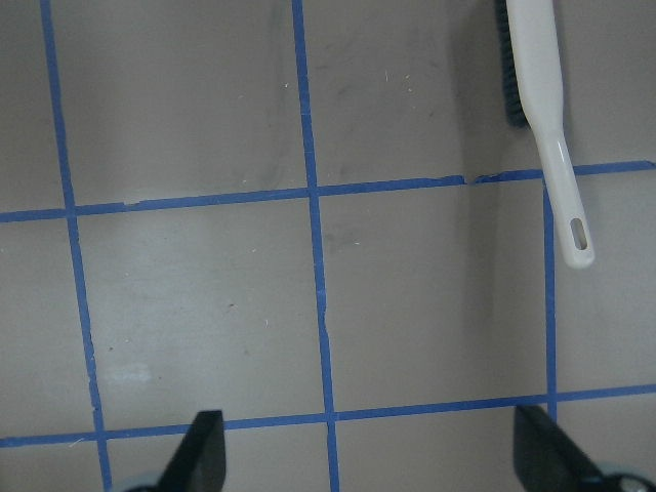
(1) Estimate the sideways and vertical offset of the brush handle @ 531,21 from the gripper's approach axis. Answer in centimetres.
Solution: Aligning the claw with the brush handle @ 531,21 in the tool frame takes 16.1 cm to the right and 22.8 cm up.
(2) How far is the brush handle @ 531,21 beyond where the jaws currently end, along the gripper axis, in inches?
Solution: Roughly 11.0 in.
